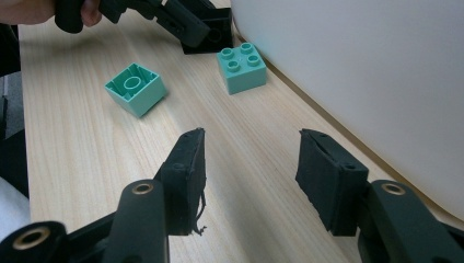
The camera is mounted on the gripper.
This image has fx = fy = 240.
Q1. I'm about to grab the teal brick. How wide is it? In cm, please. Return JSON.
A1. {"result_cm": 3.3}

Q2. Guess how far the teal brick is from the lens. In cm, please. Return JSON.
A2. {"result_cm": 18.0}

